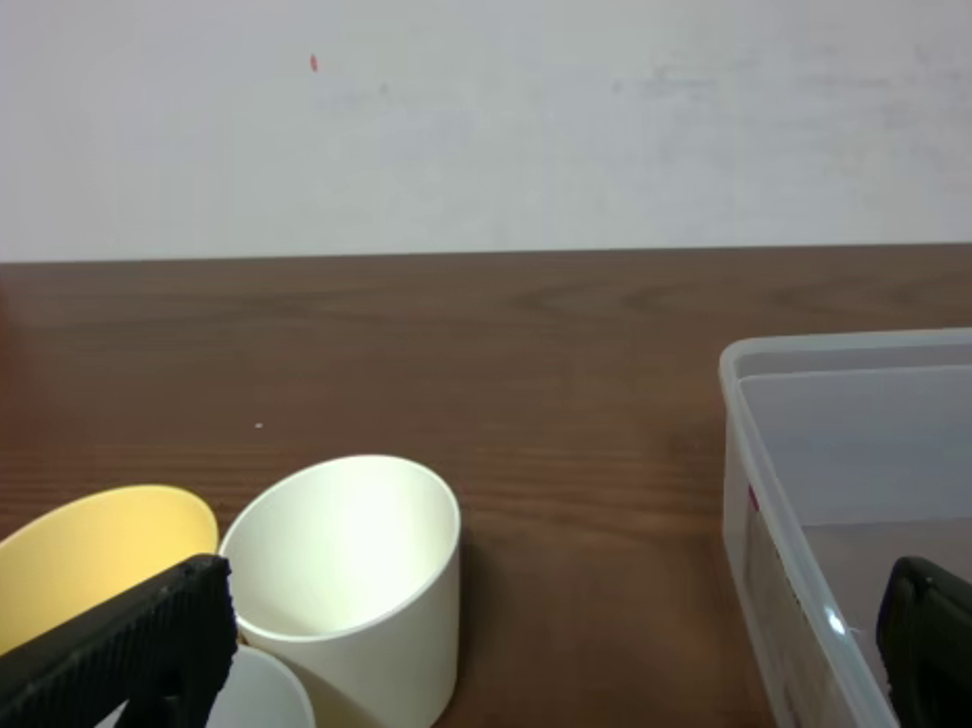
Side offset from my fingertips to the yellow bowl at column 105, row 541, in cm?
15.5 left
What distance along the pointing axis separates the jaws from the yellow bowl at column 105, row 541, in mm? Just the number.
113
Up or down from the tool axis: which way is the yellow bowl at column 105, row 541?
down
